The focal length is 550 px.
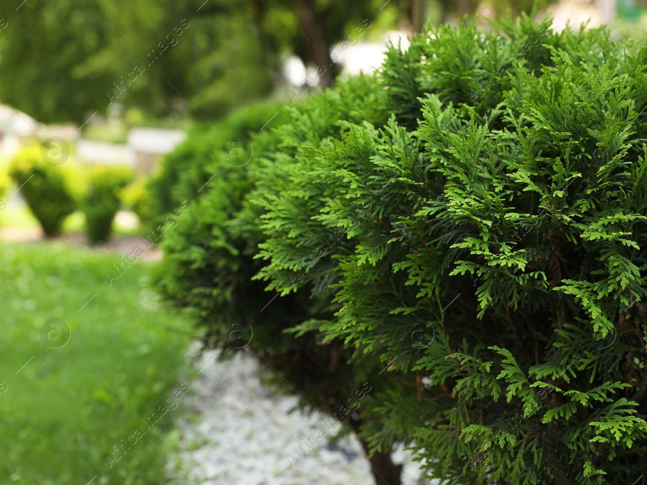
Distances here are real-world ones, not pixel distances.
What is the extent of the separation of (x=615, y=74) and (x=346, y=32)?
1720 centimetres

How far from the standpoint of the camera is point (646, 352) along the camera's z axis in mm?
1837

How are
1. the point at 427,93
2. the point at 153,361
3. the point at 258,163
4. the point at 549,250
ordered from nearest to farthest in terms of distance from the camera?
the point at 549,250
the point at 427,93
the point at 258,163
the point at 153,361

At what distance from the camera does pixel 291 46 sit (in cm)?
1878

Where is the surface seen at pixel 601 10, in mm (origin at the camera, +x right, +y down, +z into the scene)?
(8008, -6672, 15735)

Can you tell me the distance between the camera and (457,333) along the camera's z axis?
7.26 feet

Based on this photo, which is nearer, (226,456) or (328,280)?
(328,280)

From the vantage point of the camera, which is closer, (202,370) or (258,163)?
(258,163)

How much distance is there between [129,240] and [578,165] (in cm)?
1372

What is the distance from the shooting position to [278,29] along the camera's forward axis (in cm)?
1831

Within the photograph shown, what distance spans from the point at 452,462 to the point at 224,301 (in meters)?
1.72

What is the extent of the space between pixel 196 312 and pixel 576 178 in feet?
7.67

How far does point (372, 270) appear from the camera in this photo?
2100 mm

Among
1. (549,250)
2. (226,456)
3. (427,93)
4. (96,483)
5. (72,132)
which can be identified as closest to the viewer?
(549,250)

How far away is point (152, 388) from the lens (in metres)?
5.46

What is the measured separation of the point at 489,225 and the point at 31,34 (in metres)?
26.4

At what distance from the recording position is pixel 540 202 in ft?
5.99

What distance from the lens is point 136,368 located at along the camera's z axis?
5877 mm

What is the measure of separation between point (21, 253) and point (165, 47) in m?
6.44

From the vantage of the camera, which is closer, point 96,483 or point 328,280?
point 328,280

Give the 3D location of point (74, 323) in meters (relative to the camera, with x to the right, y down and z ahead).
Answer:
(-3.21, 1.04, 7.11)

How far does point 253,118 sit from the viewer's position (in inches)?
269

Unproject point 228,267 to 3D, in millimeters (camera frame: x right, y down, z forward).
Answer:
(-561, 146, 3267)
